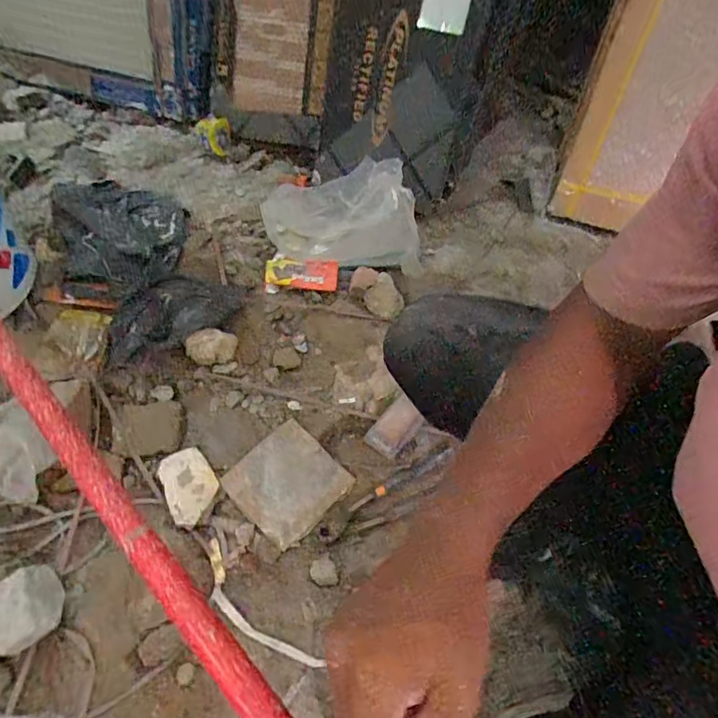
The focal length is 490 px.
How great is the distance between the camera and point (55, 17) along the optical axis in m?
1.12

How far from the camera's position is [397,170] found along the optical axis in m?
0.89

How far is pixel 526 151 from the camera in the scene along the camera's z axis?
103.2 centimetres

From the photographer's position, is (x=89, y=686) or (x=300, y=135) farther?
(x=300, y=135)

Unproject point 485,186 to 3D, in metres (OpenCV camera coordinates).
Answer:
(0.272, -0.371, 1.052)

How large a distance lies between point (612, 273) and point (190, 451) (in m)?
0.58

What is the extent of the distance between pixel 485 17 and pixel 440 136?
0.20 metres

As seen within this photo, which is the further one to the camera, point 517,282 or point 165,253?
point 517,282

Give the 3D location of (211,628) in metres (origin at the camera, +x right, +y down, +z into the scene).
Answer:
(-0.076, 0.140, 0.253)

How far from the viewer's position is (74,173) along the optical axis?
1039 mm

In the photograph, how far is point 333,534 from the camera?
65.0 cm

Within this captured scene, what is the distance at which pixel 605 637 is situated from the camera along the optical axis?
31.7 cm

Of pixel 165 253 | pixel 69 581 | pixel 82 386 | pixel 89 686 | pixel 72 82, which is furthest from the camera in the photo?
pixel 72 82

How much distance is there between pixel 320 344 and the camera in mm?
808

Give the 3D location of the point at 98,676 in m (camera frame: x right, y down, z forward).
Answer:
(-0.289, 0.352, 0.542)

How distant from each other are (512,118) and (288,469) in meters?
0.85

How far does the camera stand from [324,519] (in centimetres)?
66.2

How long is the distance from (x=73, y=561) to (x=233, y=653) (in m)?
0.47

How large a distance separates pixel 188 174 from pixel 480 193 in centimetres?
62.1

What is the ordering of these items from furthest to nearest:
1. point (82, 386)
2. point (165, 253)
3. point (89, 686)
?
point (165, 253)
point (82, 386)
point (89, 686)

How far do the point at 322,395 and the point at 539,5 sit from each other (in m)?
0.80

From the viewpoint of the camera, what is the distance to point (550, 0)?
0.88 metres
